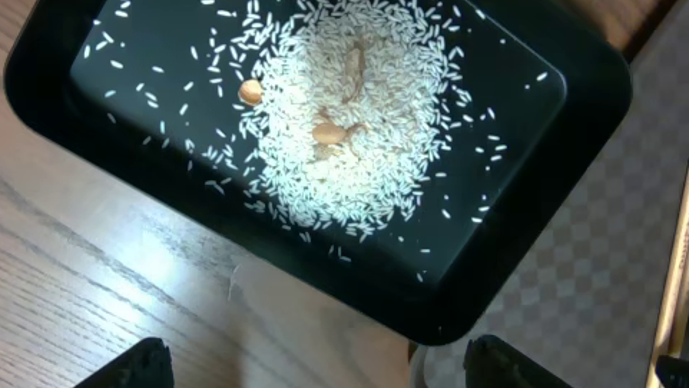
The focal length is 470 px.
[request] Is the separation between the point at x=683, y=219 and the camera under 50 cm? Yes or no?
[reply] yes
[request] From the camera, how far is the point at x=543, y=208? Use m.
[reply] 0.268 m
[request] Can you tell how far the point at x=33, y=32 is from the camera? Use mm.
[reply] 199 mm
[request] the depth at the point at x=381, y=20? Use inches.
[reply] 10.2 in
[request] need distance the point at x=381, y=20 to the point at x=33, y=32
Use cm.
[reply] 17.2 cm
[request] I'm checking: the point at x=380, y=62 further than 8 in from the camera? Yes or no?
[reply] yes
